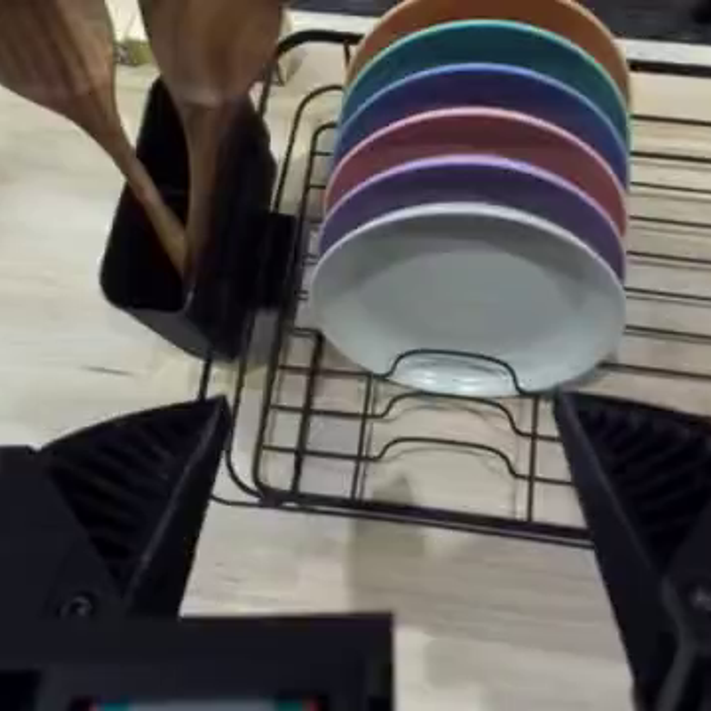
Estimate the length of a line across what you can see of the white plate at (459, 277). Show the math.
Actual size: about 17.1 cm
Edges: (313, 300), (623, 300)
Size in the image = 623 - 313 = 310 px
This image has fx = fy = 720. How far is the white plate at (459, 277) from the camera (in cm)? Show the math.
Distance = focal length * actual size / size in the image = 720 * 17.1 / 310 = 39.7 cm
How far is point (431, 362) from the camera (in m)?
0.469
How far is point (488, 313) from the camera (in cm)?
42.7
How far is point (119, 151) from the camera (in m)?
0.384
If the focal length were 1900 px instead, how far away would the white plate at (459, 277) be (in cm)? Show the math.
Distance = focal length * actual size / size in the image = 1900 * 17.1 / 310 = 104.8 cm
